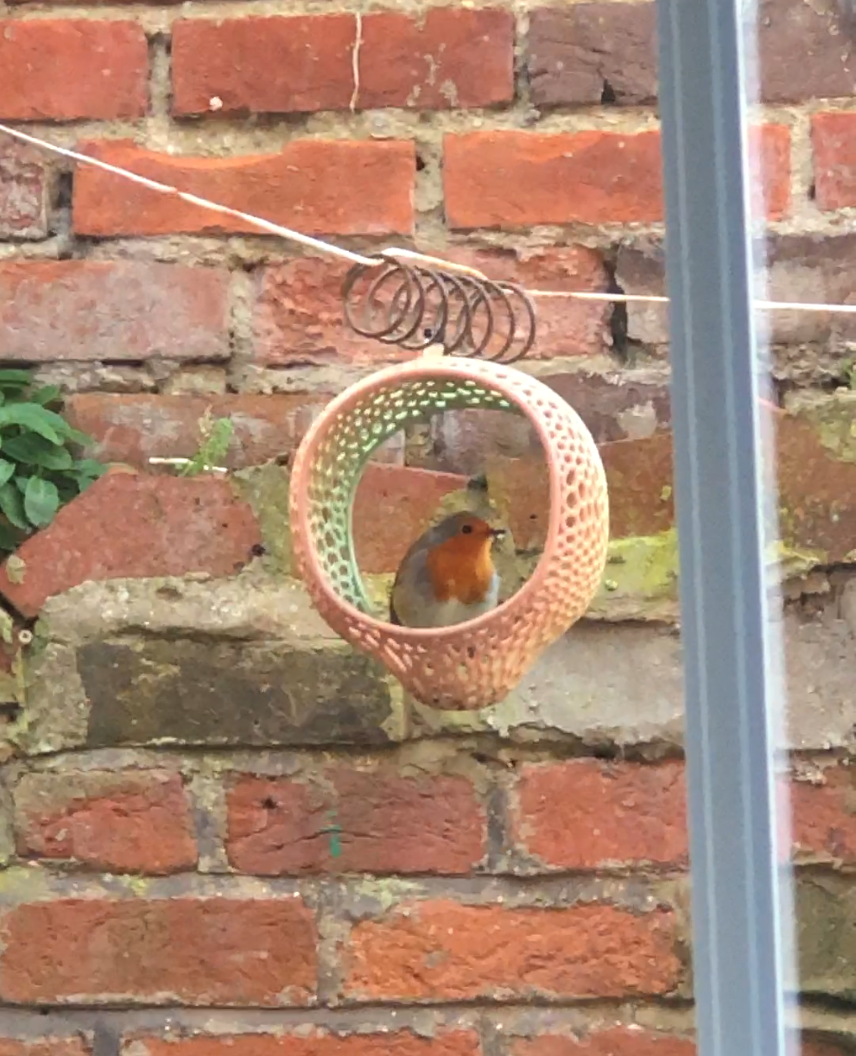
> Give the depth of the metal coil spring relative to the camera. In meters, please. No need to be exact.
It's 1.2 m away.
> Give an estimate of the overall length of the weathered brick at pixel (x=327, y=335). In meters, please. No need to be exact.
It comes to about 0.2 m.
